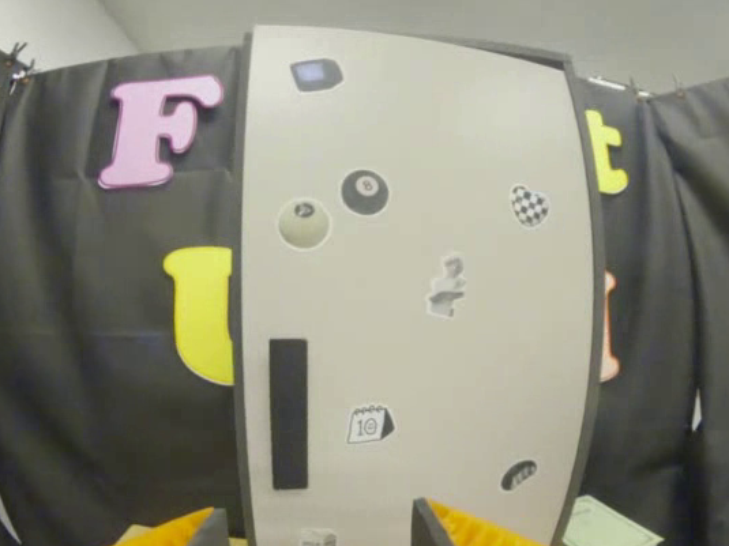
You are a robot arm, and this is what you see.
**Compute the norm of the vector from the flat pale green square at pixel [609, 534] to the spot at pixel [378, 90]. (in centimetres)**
91.7 cm

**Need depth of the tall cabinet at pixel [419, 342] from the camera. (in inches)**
18.4 in

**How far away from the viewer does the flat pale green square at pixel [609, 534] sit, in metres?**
0.581 m

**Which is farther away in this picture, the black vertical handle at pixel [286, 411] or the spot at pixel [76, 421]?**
The spot at pixel [76, 421]

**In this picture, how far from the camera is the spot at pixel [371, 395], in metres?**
0.453 m

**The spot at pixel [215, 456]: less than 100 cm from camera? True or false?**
True

